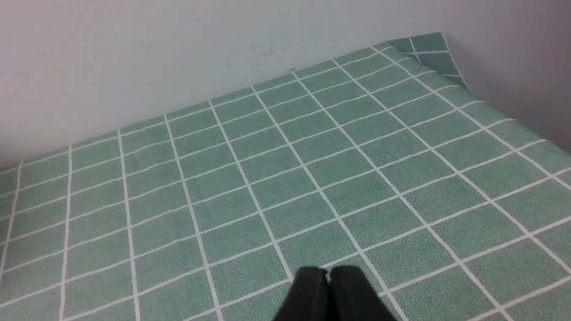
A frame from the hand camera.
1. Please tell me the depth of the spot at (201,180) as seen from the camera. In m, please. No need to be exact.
The z-distance from the camera to the spot at (201,180) is 0.47 m.
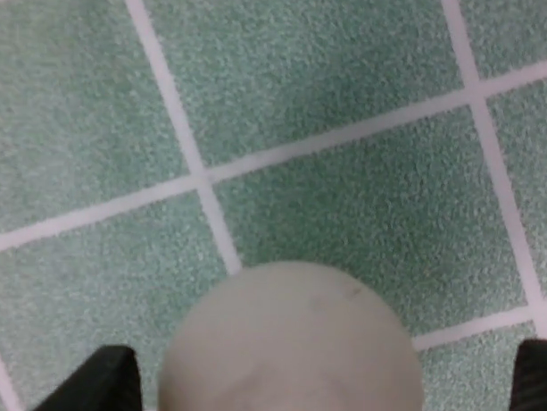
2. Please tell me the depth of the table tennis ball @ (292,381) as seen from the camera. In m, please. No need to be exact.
The z-distance from the camera to the table tennis ball @ (292,381) is 0.10 m.
